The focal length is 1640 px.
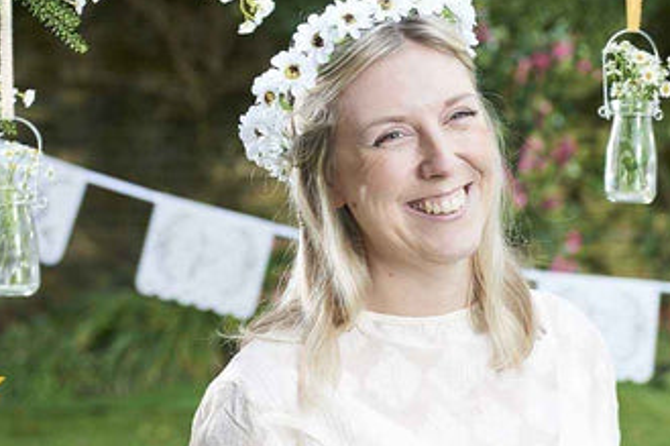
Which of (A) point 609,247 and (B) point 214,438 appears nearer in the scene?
(B) point 214,438

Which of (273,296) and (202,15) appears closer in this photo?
(273,296)

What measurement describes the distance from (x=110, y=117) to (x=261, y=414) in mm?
5957

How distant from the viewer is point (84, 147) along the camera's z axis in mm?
7589

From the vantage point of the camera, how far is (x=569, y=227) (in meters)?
6.31

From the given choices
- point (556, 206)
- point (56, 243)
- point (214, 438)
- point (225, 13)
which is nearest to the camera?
point (214, 438)

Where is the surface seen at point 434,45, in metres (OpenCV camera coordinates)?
(0.11, -0.20, 1.88)

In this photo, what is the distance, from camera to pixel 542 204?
6304 millimetres

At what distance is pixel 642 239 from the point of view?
6702mm

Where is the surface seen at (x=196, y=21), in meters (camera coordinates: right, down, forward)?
(-0.64, -0.93, 7.62)

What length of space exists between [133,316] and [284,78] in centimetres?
526

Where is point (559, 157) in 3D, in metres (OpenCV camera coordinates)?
(0.87, -0.25, 6.35)

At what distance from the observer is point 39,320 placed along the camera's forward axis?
721 cm

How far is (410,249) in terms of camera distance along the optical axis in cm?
186

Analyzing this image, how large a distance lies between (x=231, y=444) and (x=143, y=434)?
4704mm

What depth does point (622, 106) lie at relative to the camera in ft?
6.96

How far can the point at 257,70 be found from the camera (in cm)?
752

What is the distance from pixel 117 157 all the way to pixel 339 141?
5777mm

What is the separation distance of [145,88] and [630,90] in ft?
18.8

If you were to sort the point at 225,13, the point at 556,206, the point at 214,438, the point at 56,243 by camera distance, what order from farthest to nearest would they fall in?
the point at 225,13, the point at 556,206, the point at 56,243, the point at 214,438

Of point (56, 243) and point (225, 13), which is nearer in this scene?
point (56, 243)

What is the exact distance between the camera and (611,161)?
2.11 metres

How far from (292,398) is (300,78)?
38 cm
